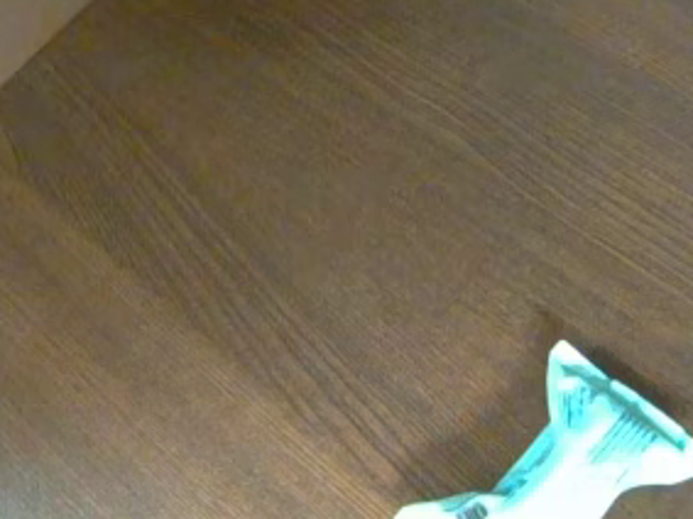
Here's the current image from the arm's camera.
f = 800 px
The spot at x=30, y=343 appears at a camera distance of 17.4 inches.
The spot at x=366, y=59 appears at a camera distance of 19.2 inches.
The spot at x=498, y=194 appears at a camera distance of 17.2 inches.
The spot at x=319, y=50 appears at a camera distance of 19.5 inches.
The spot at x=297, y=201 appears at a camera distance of 17.8 inches.
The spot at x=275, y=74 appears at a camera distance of 19.4 inches.
